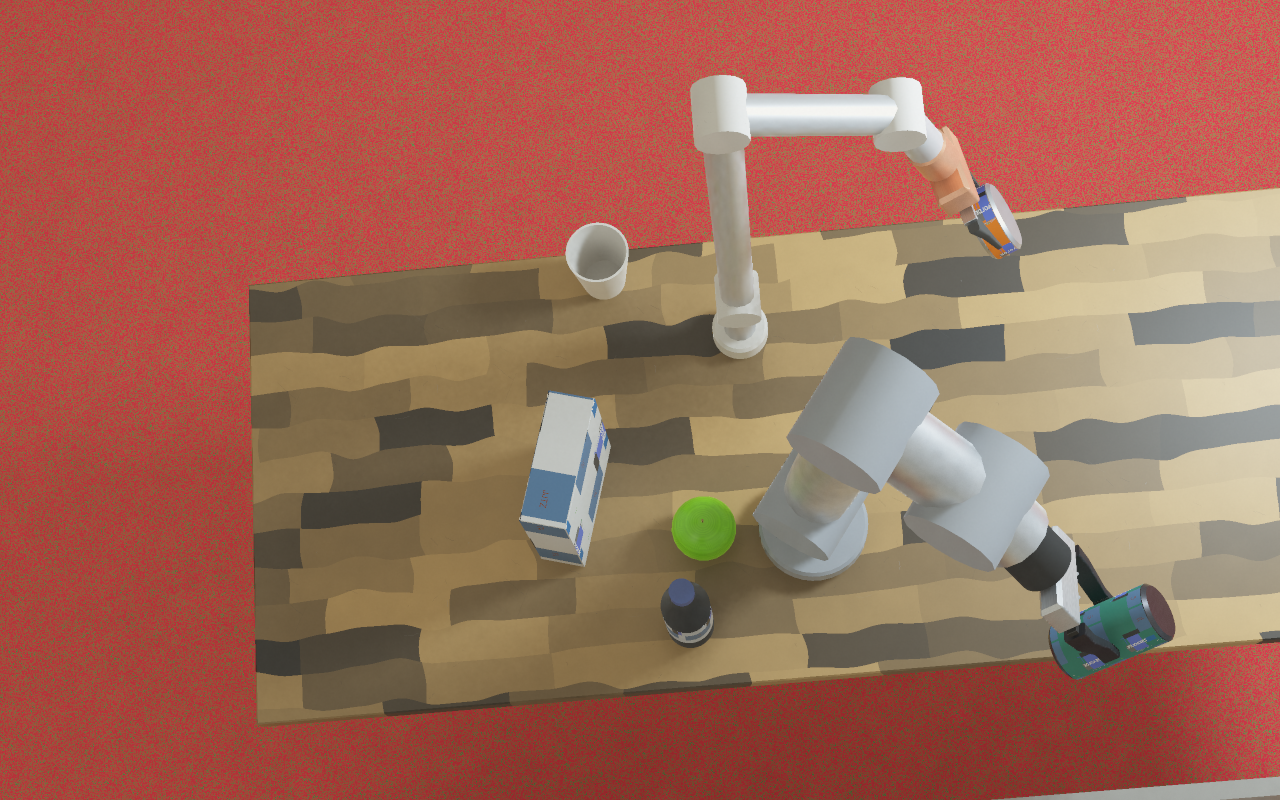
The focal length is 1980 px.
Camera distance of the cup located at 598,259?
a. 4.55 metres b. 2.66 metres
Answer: b
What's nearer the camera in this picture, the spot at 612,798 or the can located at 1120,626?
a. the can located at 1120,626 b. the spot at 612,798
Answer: a
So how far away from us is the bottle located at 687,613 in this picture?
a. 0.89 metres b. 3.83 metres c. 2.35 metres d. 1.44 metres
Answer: c
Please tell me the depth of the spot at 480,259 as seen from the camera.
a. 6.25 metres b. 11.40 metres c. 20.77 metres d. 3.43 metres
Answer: d
